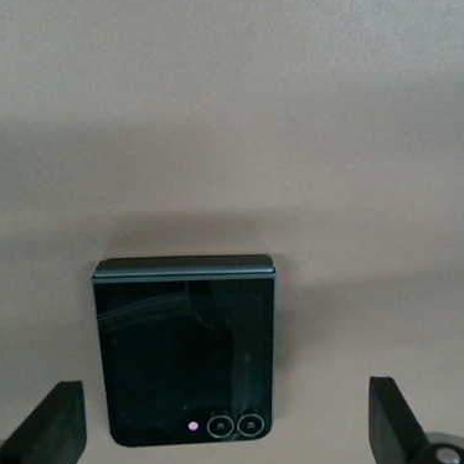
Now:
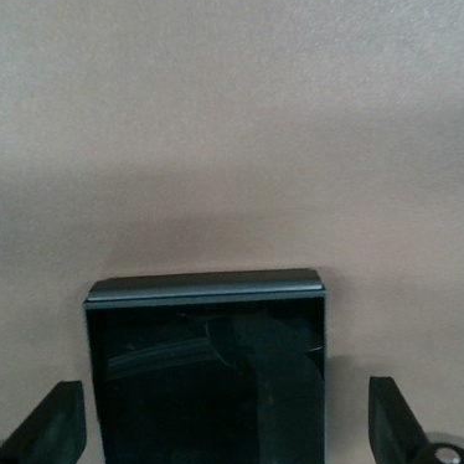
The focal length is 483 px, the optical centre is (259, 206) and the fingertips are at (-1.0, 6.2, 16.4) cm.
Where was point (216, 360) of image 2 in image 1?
[192, 316]
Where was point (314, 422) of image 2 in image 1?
[263, 367]
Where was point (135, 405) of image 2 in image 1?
[130, 354]
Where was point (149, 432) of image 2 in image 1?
[140, 374]
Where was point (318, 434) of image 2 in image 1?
[268, 376]
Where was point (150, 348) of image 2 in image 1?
[139, 301]
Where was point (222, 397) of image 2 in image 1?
[196, 349]
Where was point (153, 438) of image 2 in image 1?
[143, 379]
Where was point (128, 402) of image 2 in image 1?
[124, 352]
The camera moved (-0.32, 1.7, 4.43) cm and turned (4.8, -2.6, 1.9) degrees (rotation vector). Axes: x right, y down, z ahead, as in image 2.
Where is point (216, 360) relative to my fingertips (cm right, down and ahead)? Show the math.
In image 1: (192, 316)
Lens distortion: small
Corrected for the turn = (192, 316) rotated by (-4.8, 2.6, -1.9) degrees = (217, 361)
Disparity in x = 217 − 216 = 1 px, too small to triangulate
Depth ≈ 14.6 cm
Right of the camera = (x − centre x) × depth ÷ focal length = (216 − 259) × 14.6 ÷ 483 = -1.3 cm
Down from the camera = (y − centre y) × depth ÷ focal length = (360 − 206) × 14.6 ÷ 483 = 4.7 cm
From the fingertips = (right, down, depth) − fingertips = (-1.3, 4.7, 14.6) − (-1.0, 6.2, 16.4) = (-0.3, -1.5, -1.8) cm
If I closed now, would that point be between the fingertips? maybe
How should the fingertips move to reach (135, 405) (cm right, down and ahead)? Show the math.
In image 1: (130, 354)
Lens distortion: small
Corrected for the turn = (130, 354) rotated by (-4.8, 2.6, -1.9) degrees = (155, 402)
Disparity in x = 155 − 135 = 20 px
Pixels from centre = 155 − 259 = -104 px
Depth = (focal length × move right − pixels from centre × move ahead) ÷ disparity = (483 × (-0.32) − (-104) × 4.43) ÷ 20 = (-154.56 − (-460.72)) ÷ 20 = 306.16 ÷ 20 = 15.3 cm
Right of the camera = (x − centre x) × depth ÷ focal length = (135 − 259) × 15.3 ÷ 483 = -3.9 cm
Down from the camera = (y − centre y) × depth ÷ focal length = (405 − 206) × 15.3 ÷ 483 = 6.3 cm
From the fingertips = (right, down, depth) − fingertips = (-3.9, 6.3, 15.3) − (-1.0, 6.2, 16.4) = (-2.9, 0.1, -1.1) cm
If I closed now, would that point be between the fingertips? maybe
